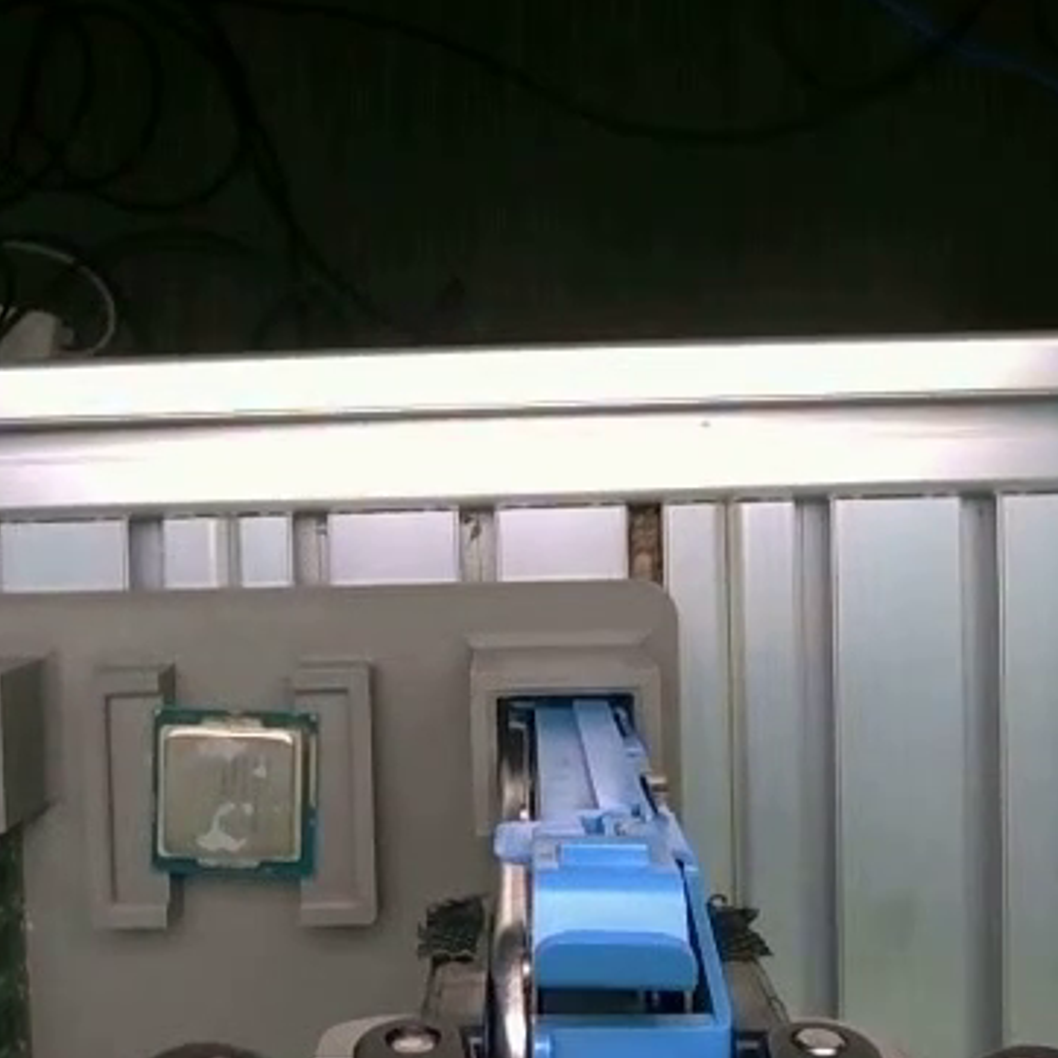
With a barrier placed midway between the square metal-capped processor located at (235, 790) and the disk located at (615, 971), which side of it in the image, left or right, would the arm reach to grab the disk located at (615, 971)?
A: left
B: right
B
To slide the square metal-capped processor located at (235, 790) horizontally in the image until it touches the disk located at (615, 971), which way does the square metal-capped processor located at (235, 790) move, right or left?
A: right
B: left
A
